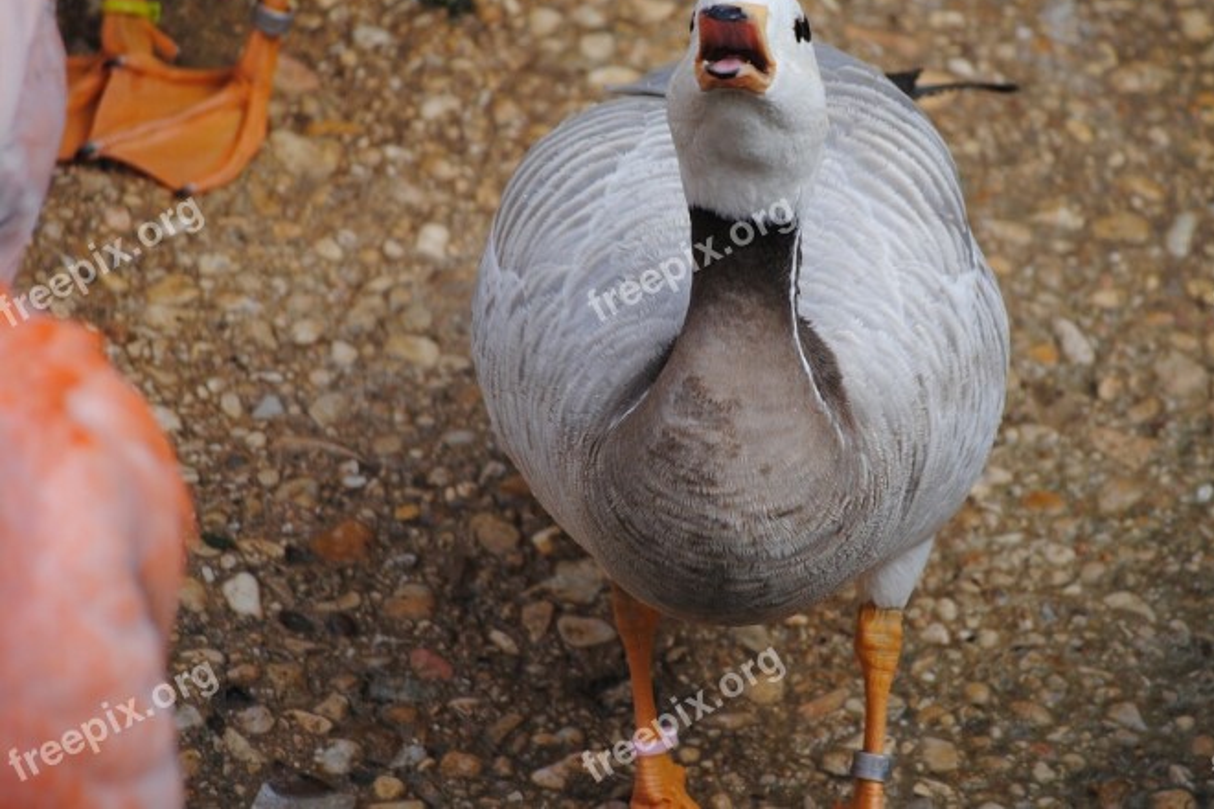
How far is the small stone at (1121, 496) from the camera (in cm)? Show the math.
Opposite edges: (1098, 496), (1144, 496)
Physical size ≈ 10.2 cm
Apparent size = 1144 - 1098 = 46 px
Focal length ≈ 1790 px
Distance = focal length × physical size / apparent size = 1790 × 10.2 / 46 = 396.9 cm
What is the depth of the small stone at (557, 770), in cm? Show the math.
Opposite edges: (530, 780), (580, 757)
Physical size ≈ 10.4 cm
Apparent size = √((580 - 530)² + (780 - 757)²) = 55 px
Distance = focal length × physical size / apparent size = 1790 × 10.4 / 55 = 338.5 cm
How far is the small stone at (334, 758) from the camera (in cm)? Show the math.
Opposite edges: (314, 756), (357, 756)
Physical size ≈ 7.8 cm
Apparent size = 357 - 314 = 43 px
Distance = focal length × physical size / apparent size = 1790 × 7.8 / 43 = 324.7 cm
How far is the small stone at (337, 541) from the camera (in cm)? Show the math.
Opposite edges: (309, 542), (373, 542)
Physical size ≈ 13.1 cm
Apparent size = 373 - 309 = 64 px
Distance = focal length × physical size / apparent size = 1790 × 13.1 / 64 = 366.4 cm
